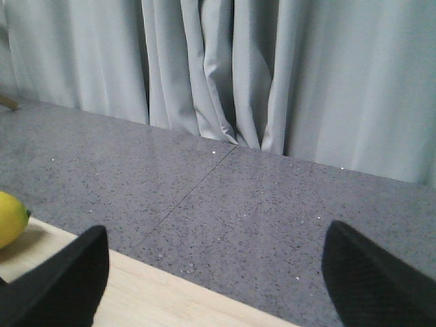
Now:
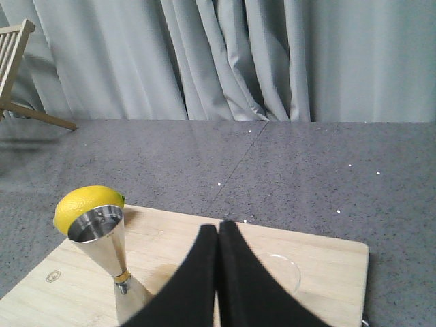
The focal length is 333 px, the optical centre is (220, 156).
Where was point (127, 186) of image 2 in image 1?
[50, 193]
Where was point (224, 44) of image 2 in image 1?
[202, 48]
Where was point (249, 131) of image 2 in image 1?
[213, 152]
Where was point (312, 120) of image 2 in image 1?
[284, 154]
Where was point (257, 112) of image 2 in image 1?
[226, 132]
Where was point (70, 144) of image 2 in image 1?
[2, 126]
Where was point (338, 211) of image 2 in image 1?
[297, 278]
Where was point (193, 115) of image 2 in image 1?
[155, 120]
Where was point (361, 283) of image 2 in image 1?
out of view
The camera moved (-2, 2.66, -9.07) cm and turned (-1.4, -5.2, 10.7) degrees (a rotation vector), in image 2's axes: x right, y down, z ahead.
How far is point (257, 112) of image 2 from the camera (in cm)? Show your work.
Same point in image 1: (226, 132)
Lens distortion: small
With the camera's turn undone = (226, 132) rotated by (1.4, 5.2, -10.7) degrees = (251, 120)
Disparity in y = 120 − 112 = 8 px, too small to triangulate
Depth by eye ≈ 69.4 cm
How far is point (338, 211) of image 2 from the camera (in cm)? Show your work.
Same point in image 1: (297, 278)
Lens distortion: small
With the camera's turn undone = (297, 278) rotated by (1.4, 5.2, -10.7) degrees = (350, 253)
Disparity in y = 253 − 211 = 42 px
Pixels from centre = 253 − 156 = 97 px
Depth = (focal length × move down − pixels from centre × move ahead) / disparity = (333 × 2.66 − 97 × (-9.07)) / 42 = (885.78 − (-879.79)) / 42 = 1765.57 / 42 = 42.0 cm
